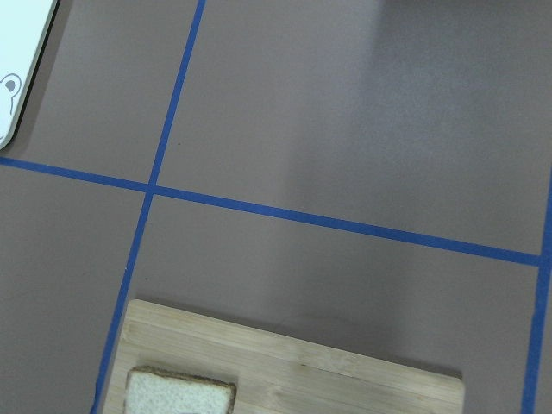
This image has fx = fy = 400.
Q1. How much farther away does the spot at <154, 15> sit than the spot at <373, 80>? Roughly is fine.
A1. 0.08 m

Q2. Of the spot at <71, 302> and the spot at <333, 305>, which one is farther from the camera?
A2. the spot at <71, 302>

Q3. distance camera the spot at <337, 361>
Roughly is fine.
A3. 0.36 m

